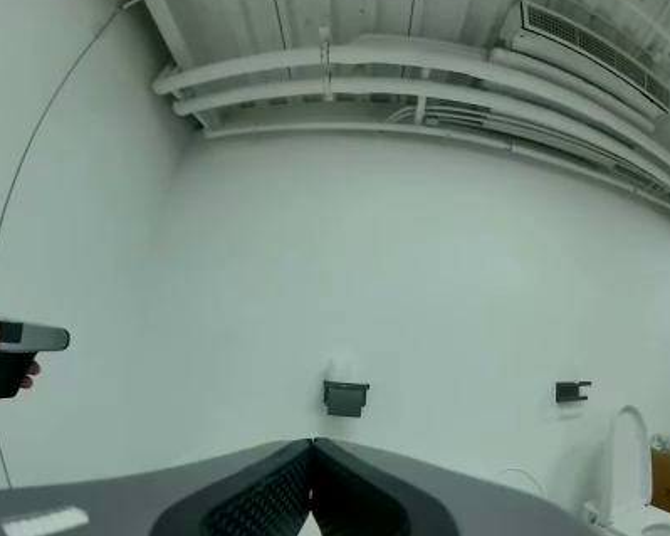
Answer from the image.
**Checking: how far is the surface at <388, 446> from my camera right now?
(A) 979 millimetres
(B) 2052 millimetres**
A

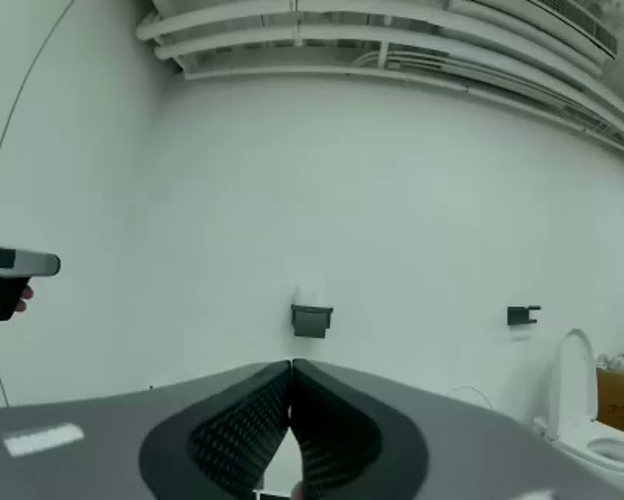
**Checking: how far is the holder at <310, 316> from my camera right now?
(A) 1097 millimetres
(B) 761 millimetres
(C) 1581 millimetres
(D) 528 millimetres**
A

